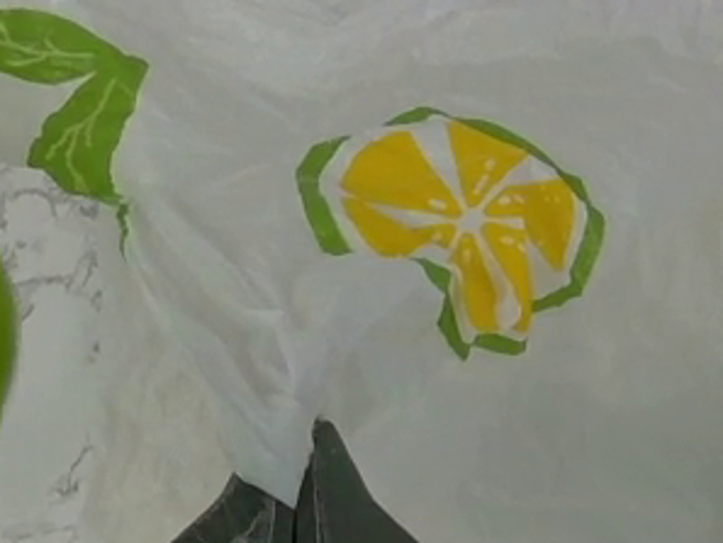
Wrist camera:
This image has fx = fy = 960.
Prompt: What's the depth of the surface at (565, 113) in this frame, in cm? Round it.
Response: 34

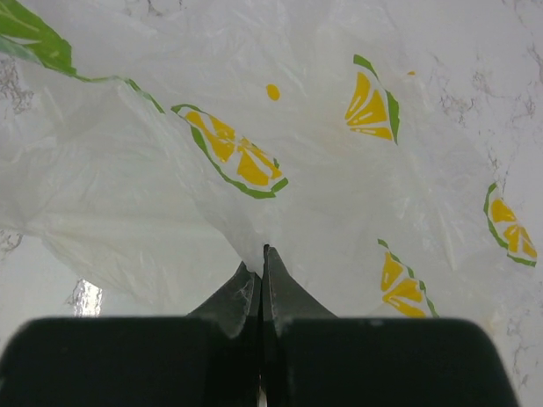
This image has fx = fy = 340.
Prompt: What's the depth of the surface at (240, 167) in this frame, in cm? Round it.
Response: 29

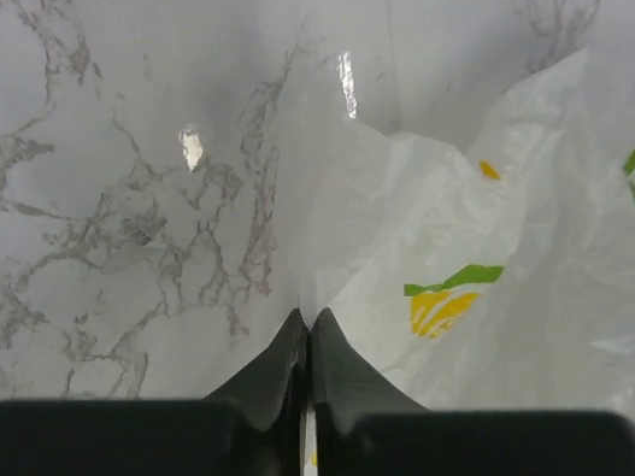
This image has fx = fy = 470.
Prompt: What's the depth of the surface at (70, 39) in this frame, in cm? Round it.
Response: 13

